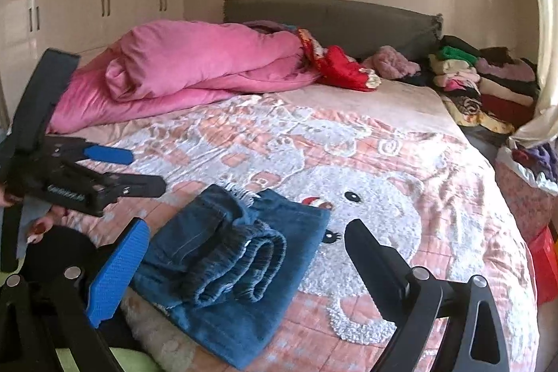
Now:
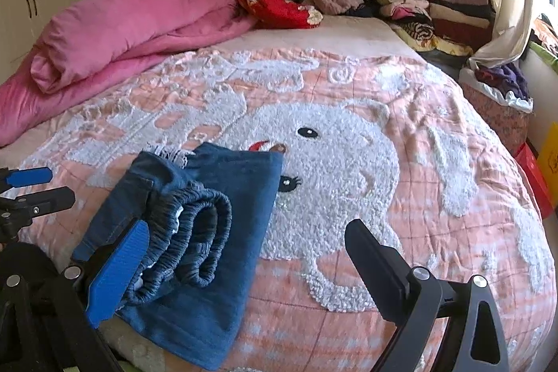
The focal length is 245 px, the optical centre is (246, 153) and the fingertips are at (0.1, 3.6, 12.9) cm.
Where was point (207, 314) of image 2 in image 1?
[247, 324]
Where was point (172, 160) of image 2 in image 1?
[240, 198]
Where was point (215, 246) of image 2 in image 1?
[268, 274]
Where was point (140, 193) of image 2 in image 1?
[211, 220]
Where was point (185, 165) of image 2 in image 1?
[250, 205]
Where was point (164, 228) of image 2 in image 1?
[234, 252]
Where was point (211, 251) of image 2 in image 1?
[264, 276]
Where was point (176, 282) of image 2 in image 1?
[231, 295]
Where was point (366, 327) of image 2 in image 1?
[366, 358]
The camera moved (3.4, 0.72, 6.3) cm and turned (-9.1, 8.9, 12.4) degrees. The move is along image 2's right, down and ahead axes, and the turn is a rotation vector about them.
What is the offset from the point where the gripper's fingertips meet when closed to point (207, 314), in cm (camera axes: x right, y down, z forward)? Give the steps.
In image 1: (247, 324)
Lens distortion: too large to triangulate
Depth by eye ≈ 17.3 cm
Right of the camera ≈ -3.3 cm
Down from the camera ≈ 13.6 cm
Offset = (right, down, depth) − fingertips = (-3.3, 13.6, 17.3) − (0.1, 3.6, 12.9) = (-3.4, 10.0, 4.4) cm
If I closed now, would that point be between the fingertips? no
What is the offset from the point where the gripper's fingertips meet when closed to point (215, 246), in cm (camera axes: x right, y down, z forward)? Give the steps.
In image 1: (268, 274)
Lens distortion: too large to triangulate
Depth by eye ≈ 19.4 cm
Right of the camera ≈ -2.7 cm
Down from the camera ≈ 7.8 cm
Offset = (right, down, depth) − fingertips = (-2.7, 7.8, 19.4) − (0.1, 3.6, 12.9) = (-2.8, 4.2, 6.5) cm
If I closed now, would that point be between the fingertips? no
